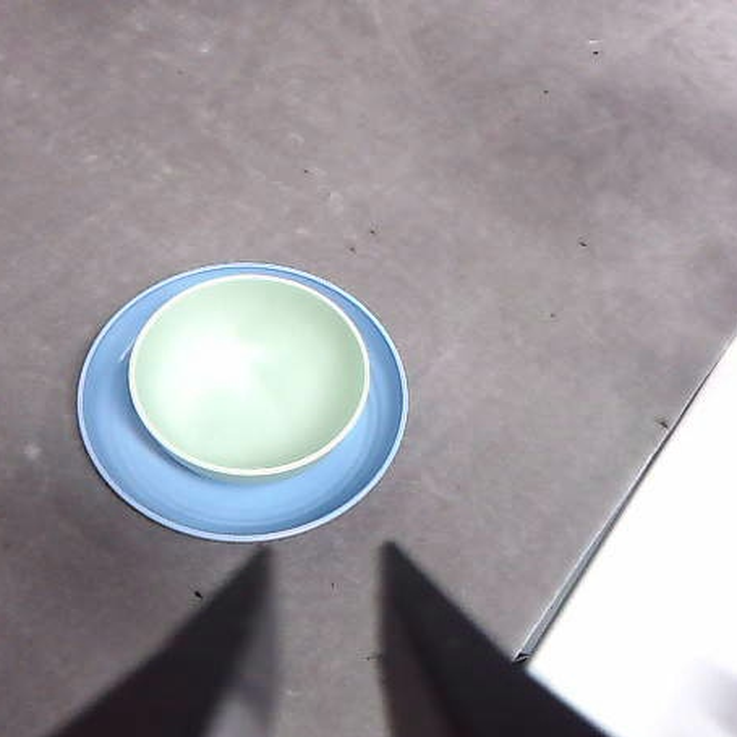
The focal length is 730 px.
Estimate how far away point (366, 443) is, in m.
0.456
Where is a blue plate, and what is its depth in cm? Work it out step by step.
Position in the image: (200, 506)
Edges: (78, 402), (407, 402)
Apparent size = 407 - 78 = 329 px
Real size ≈ 20.4 cm
Distance from the camera = focal length · real size / apparent size = 730 · 20.4 / 329 = 45.3 cm
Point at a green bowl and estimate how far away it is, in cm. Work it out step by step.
Position in the image: (247, 365)
Edges: (130, 376), (368, 376)
Apparent size = 368 - 130 = 238 px
Real size ≈ 14.4 cm
Distance from the camera = focal length · real size / apparent size = 730 · 14.4 / 238 = 44.2 cm
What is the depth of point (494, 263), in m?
0.557
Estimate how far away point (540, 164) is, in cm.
62.3
